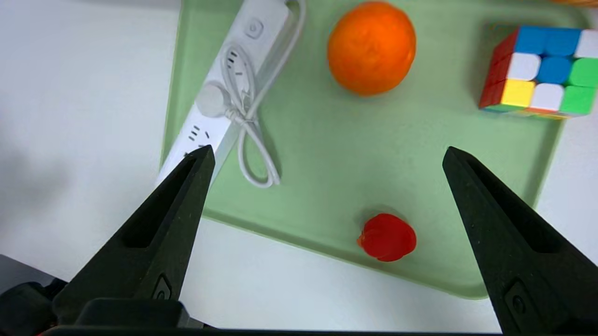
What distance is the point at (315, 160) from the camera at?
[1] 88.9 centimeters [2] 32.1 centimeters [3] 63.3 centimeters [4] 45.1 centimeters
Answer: 2
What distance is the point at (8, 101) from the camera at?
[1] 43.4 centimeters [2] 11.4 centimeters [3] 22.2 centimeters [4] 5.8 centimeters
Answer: 1
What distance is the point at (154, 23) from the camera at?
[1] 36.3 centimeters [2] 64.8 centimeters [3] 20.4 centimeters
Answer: 1
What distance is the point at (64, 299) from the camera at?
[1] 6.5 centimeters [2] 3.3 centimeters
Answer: 1
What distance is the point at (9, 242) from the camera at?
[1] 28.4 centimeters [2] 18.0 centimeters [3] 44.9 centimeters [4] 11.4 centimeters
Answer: 3
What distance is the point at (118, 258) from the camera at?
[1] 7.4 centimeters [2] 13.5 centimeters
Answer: 1
